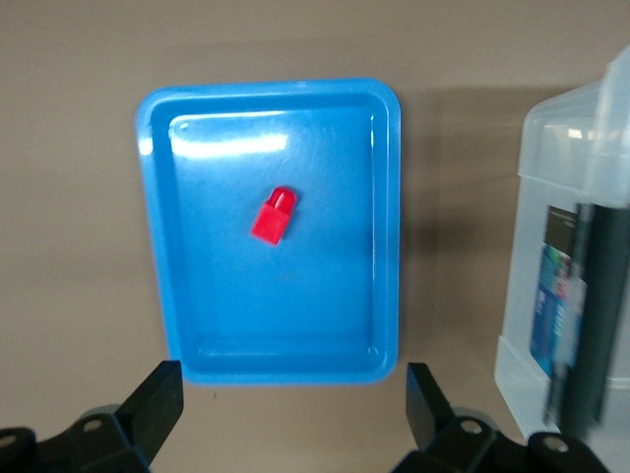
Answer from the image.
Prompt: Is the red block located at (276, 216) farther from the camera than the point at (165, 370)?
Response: Yes

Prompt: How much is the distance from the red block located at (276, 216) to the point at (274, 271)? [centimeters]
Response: About 7.7cm

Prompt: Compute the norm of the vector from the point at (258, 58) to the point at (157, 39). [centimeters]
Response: About 10.4cm

